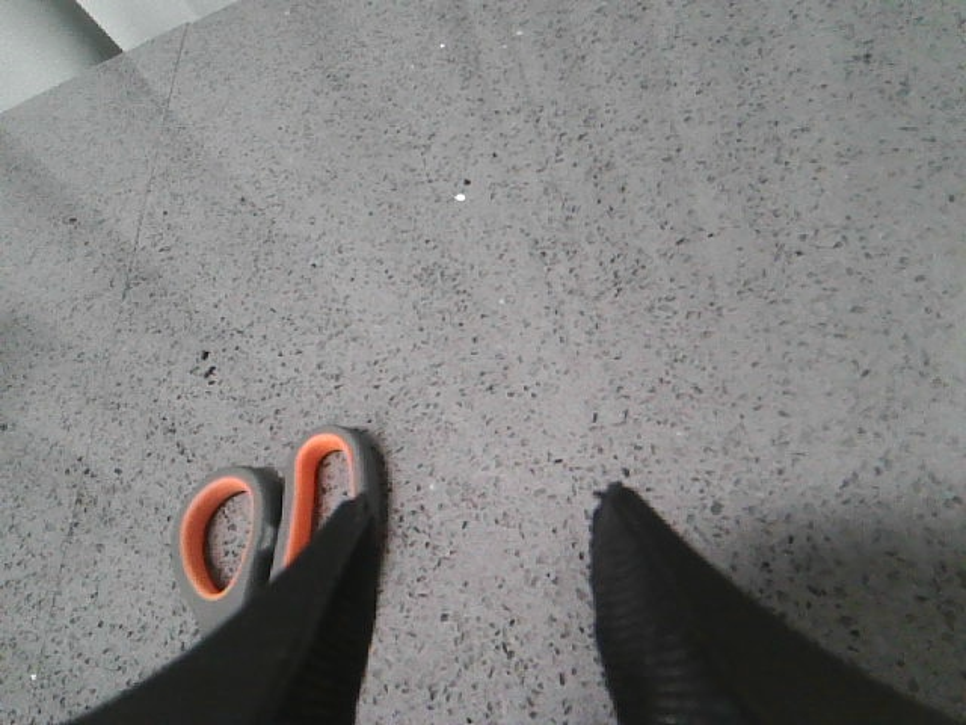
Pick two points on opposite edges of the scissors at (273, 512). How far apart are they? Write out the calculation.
True span: about 7.7 cm
Endpoints: (175, 576), (371, 449)
Span in pixels = sqrt((371 - 175)^2 + (576 - 449)^2) = 234 px
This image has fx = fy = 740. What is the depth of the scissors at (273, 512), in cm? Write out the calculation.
Depth = focal length * true span / span in pixels = 740 * 7.7 / 234 = 24.4 cm
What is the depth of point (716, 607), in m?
0.079
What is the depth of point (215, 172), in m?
0.395
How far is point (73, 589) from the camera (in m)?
0.274
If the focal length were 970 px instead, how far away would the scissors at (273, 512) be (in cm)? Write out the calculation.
Depth = focal length * true span / span in pixels = 970 * 7.7 / 234 = 31.9 cm
